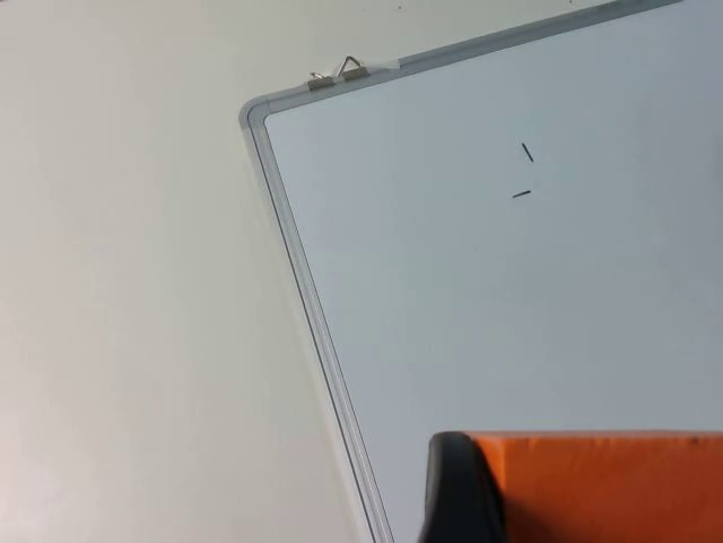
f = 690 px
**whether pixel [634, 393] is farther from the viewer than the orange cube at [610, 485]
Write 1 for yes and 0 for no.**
1

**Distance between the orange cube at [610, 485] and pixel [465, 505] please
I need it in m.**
Approximately 0.035 metres

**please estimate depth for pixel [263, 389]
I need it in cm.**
Approximately 42.1 centimetres

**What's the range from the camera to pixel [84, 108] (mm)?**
Approximately 531 millimetres

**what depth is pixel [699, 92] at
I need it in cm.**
Approximately 50.1 centimetres

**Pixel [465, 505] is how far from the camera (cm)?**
Approximately 8.7 centimetres

